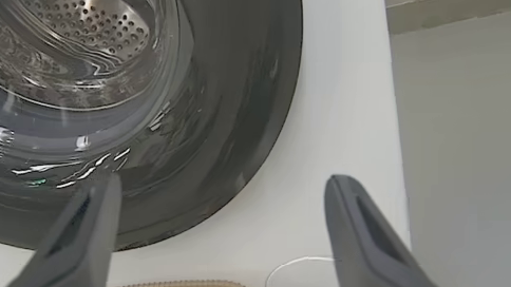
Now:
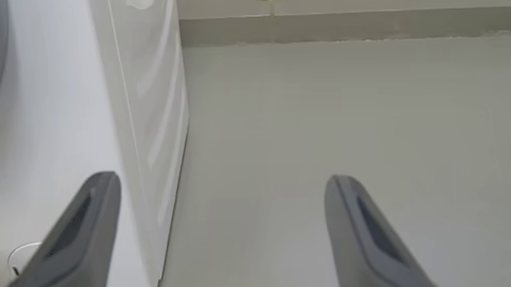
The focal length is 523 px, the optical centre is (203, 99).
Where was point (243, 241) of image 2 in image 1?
[483, 231]
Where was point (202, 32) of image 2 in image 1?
hidden
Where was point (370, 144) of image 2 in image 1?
out of view
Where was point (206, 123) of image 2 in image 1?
hidden
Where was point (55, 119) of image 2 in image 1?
[336, 123]
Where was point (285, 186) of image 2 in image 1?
[504, 169]
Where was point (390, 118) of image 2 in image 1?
out of view
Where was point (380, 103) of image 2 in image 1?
out of view
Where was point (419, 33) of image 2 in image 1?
out of view
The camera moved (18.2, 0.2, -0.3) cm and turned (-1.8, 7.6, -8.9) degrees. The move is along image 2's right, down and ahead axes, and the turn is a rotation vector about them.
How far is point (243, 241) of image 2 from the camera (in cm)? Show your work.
Match in image 1: (483, 231)
Lens distortion: small
With the camera's turn undone = (483, 231) rotated by (1.8, -7.6, 8.9) degrees = (377, 241)
Shift in x = 377 - 243 = 134 px
Pixels from centre = 377 - 203 = 174 px
Depth = (focal length * move right - pixels from centre * move ahead) / shift = (523 * 18.2 - 174 * (-0.3)) / 134 = (9518.6 - (-52.2)) / 134 = 9570.8 / 134 = 71.4 cm
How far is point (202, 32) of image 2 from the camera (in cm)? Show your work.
Match in image 1: hidden, so can't triangulate
Depth ≈ 119.7 cm
